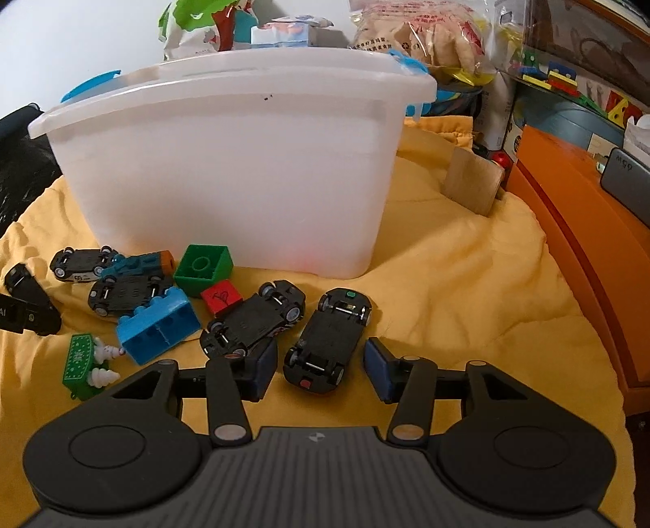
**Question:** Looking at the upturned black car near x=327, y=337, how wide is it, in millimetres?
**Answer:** It's about 29 millimetres across.

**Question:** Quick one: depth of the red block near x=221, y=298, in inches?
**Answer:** It's about 6.8 inches away.

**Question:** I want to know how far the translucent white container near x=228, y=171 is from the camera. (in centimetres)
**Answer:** Close to 15.6 centimetres.

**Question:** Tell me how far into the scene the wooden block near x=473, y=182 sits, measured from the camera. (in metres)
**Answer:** 0.281 metres.

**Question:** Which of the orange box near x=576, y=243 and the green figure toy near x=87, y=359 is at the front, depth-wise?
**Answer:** The green figure toy sits closer.

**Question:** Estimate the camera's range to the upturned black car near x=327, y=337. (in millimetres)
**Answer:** 157 millimetres from the camera.

